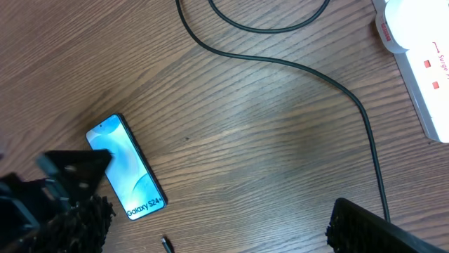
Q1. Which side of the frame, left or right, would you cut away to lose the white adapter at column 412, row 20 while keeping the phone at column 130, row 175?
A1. right

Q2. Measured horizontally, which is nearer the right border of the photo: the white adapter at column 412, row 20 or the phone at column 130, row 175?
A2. the white adapter

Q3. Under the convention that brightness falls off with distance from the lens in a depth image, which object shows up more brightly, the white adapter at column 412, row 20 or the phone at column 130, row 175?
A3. the white adapter

